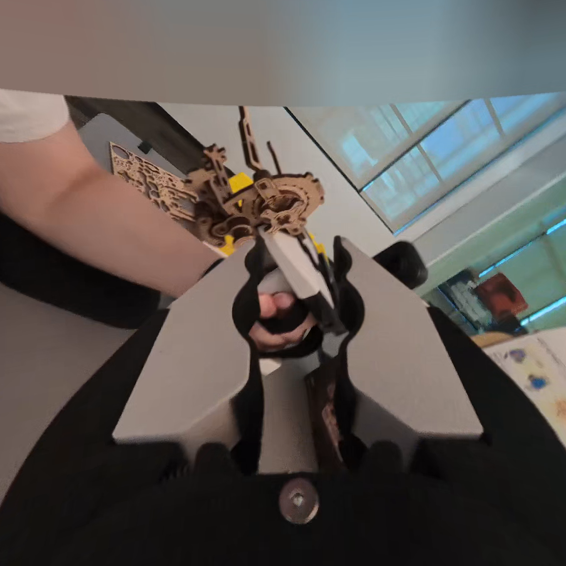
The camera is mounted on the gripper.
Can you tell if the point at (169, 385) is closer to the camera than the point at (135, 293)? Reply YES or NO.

YES

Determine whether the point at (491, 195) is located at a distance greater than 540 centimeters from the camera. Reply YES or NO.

NO

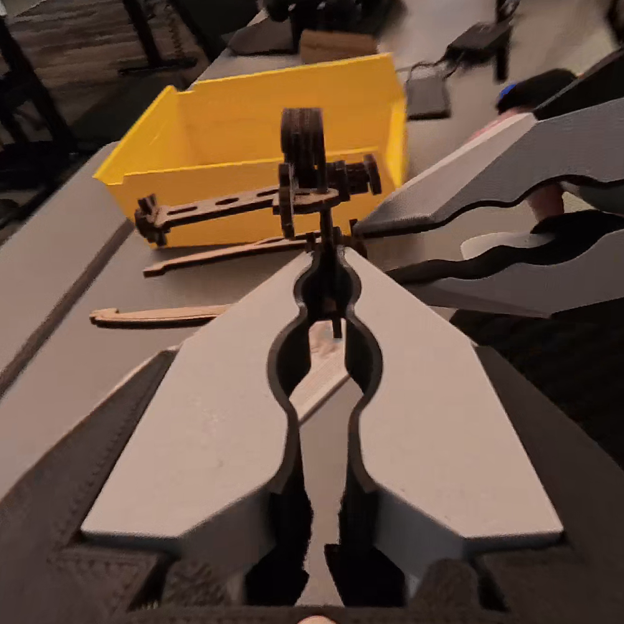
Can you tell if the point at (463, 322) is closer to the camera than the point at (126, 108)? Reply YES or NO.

YES

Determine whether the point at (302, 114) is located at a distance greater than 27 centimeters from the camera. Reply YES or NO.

NO

